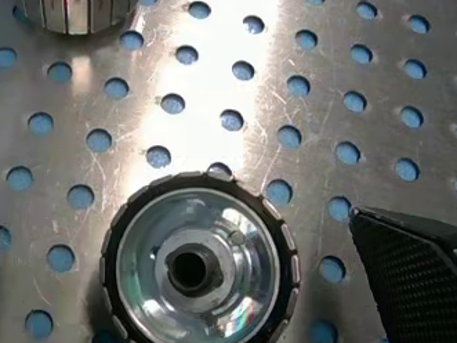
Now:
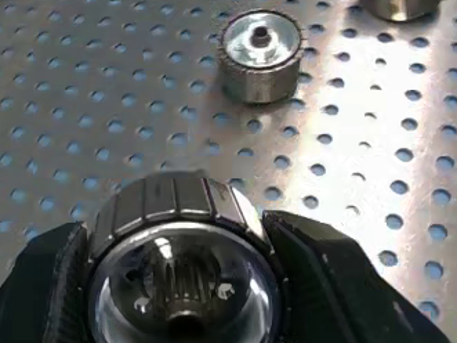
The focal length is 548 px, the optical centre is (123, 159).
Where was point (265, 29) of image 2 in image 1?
out of view
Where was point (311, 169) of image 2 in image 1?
[147, 155]
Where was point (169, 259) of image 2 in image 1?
moved
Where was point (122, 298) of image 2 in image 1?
moved
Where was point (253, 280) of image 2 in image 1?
moved
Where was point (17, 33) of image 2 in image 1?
out of view
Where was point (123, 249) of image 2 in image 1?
moved
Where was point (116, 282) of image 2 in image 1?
moved
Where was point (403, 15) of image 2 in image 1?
out of view
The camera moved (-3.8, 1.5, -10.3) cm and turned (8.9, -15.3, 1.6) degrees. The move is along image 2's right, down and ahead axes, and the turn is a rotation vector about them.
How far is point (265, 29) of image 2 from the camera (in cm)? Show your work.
In image 1: out of view, so can't triangulate
Estimated depth: about 24.6 cm
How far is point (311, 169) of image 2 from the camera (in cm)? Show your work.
In image 1: (147, 155)
Lens distortion: small
With the camera's turn undone = (147, 155) rotated by (-8.9, 15.3, -1.6) degrees = (302, 240)
Shift in y = 240 - 169 = 71 px
Pixels from centre = 240 - 159 = 81 px
Depth = (focal length * move down - pixels from centre * move ahead) / shift = (548 * 1.5 - 81 * (-10.3)) / 71 = (822 - (-834.3)) / 71 = 1656.3 / 71 = 23.3 cm
